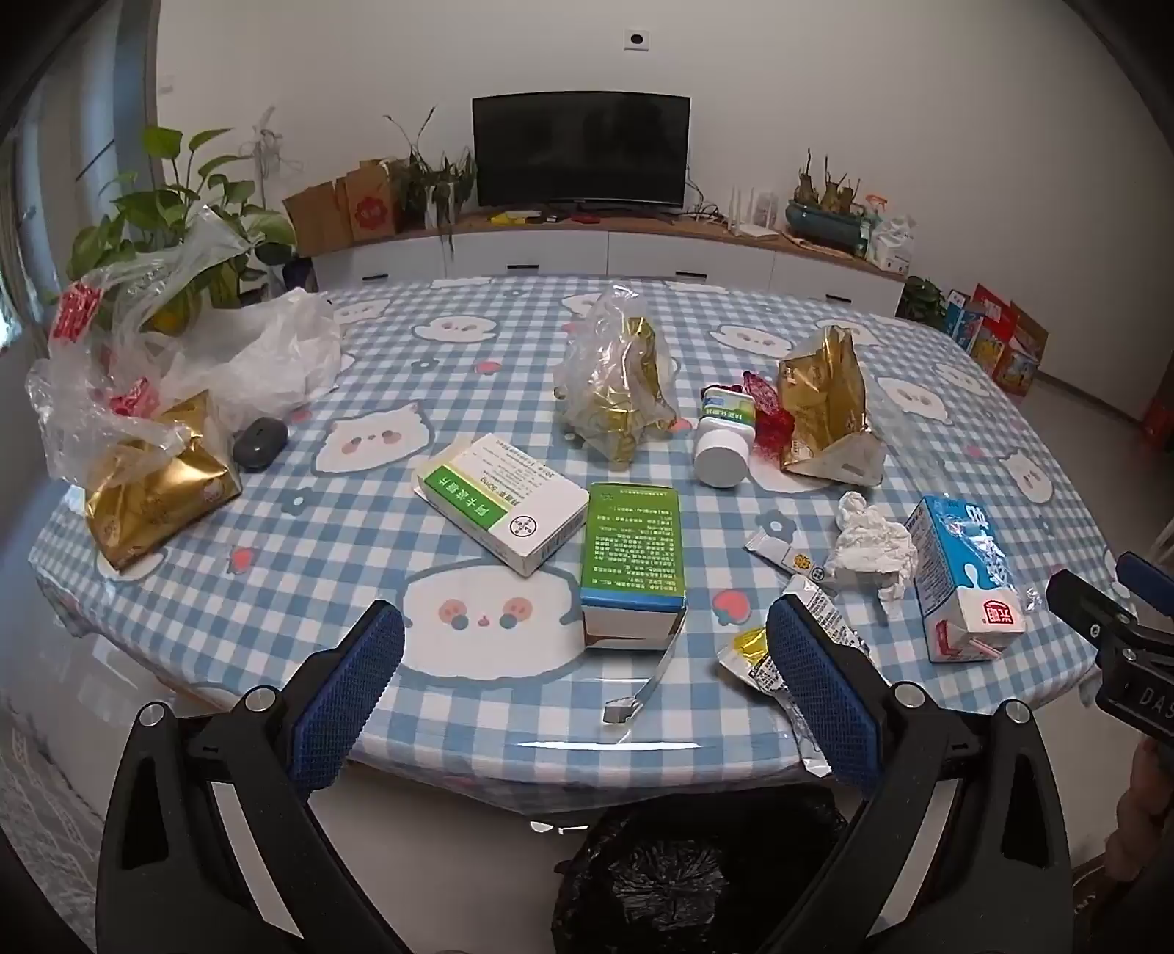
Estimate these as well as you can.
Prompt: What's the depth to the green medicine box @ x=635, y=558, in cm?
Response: about 20.5 cm

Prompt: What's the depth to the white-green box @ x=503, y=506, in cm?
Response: about 26.3 cm

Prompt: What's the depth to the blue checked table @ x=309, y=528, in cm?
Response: about 27.4 cm

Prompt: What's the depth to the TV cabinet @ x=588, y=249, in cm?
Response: about 136.0 cm

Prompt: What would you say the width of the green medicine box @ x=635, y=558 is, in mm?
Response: about 46 mm

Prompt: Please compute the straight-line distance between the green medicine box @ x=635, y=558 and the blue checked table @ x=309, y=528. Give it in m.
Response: about 0.226 m

